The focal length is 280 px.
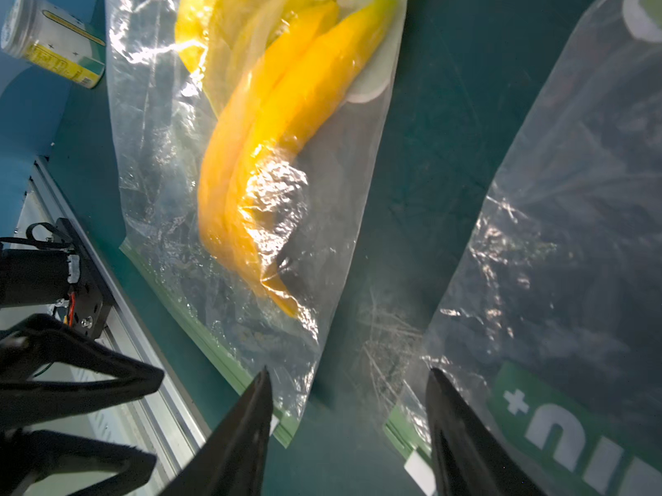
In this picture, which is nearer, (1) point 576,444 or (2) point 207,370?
(1) point 576,444

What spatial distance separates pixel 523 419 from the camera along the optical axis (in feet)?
0.40

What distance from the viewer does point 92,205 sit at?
38.0cm

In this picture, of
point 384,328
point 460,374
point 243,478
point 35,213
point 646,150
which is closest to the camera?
point 243,478

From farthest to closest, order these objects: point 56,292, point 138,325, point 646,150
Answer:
point 56,292 > point 138,325 > point 646,150

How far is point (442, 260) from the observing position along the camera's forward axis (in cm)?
14.8

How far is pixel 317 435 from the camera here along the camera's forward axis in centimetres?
18.1

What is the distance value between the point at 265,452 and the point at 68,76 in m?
0.54

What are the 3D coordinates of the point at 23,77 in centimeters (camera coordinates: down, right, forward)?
(-26.0, -50.0, 46.2)

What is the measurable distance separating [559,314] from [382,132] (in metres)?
0.13

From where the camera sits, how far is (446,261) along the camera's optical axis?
5.78 inches

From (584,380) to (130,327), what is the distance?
1.209 ft

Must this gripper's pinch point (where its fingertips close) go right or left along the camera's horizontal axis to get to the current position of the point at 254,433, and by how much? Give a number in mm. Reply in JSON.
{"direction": "left", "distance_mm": 26}

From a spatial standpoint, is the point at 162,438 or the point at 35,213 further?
the point at 35,213

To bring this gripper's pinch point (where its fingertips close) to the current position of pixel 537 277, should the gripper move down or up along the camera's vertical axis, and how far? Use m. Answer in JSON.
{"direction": "up", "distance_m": 0.034}

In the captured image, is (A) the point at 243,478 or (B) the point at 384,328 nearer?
(A) the point at 243,478

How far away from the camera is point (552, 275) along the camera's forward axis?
11.9 cm

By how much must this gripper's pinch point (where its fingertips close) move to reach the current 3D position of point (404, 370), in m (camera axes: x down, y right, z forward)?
(0.015, 0.037, 0.057)

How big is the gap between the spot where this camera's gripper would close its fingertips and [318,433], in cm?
10.4

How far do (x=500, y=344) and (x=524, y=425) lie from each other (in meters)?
0.03

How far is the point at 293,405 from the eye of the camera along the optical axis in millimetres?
192

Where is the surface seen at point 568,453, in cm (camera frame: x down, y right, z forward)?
(7.7, 9.6, 11.1)

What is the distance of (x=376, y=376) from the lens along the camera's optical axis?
16.3 cm

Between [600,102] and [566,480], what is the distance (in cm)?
14.4

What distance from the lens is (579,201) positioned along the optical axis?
0.369 ft

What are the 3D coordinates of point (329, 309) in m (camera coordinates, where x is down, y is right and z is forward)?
(0.037, -0.001, 0.182)
